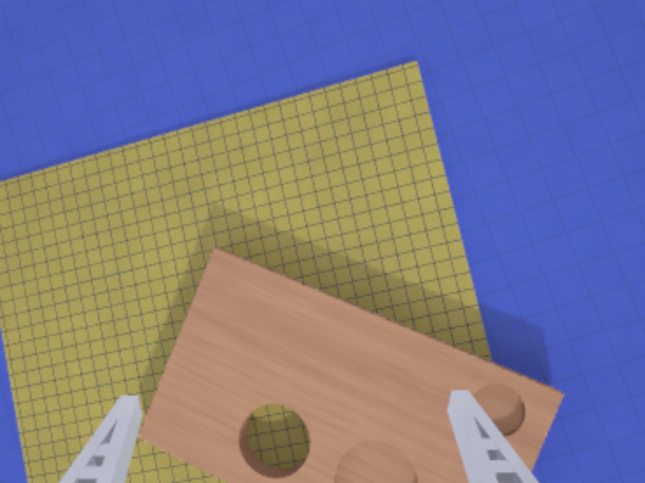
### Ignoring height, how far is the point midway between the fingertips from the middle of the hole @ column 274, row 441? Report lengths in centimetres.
7.0 cm.

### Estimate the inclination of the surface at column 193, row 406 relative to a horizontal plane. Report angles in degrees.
0 degrees.

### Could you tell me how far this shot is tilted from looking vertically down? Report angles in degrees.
9 degrees.

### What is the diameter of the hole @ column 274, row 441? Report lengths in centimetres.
3.8 cm.

